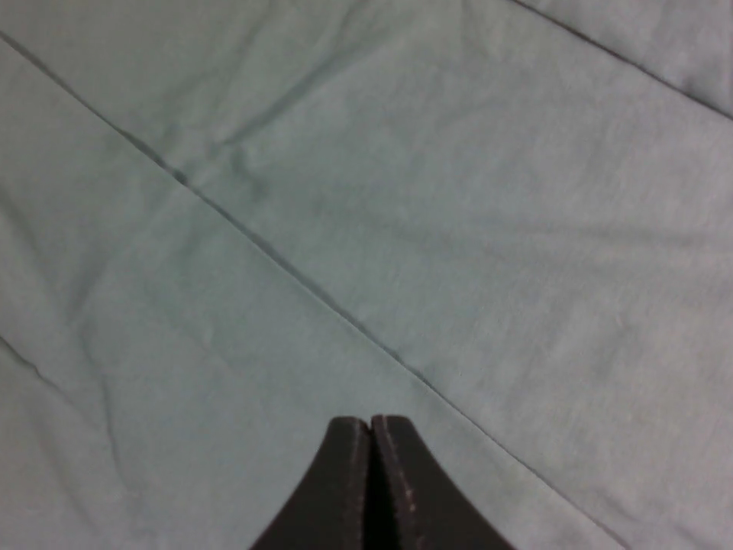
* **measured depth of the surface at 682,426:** 10.5 inches
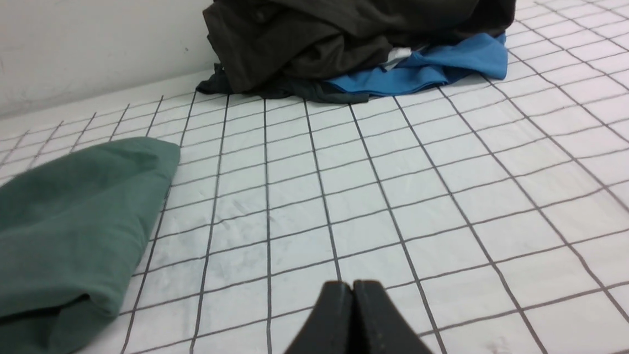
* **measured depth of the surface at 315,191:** 16.7 inches
